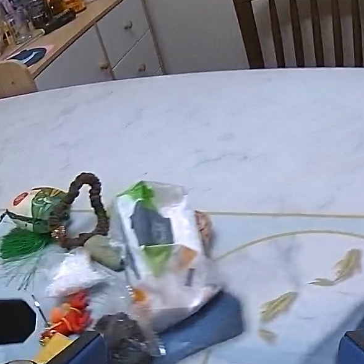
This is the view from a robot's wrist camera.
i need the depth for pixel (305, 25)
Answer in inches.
45.3 inches

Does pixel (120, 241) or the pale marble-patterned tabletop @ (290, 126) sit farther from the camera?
the pale marble-patterned tabletop @ (290, 126)

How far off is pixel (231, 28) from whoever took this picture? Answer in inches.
51.2 inches

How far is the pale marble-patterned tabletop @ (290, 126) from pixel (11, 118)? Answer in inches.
19.3 inches

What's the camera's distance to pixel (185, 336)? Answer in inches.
13.5 inches

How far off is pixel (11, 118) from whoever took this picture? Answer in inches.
30.5 inches

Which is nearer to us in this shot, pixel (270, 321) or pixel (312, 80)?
pixel (270, 321)

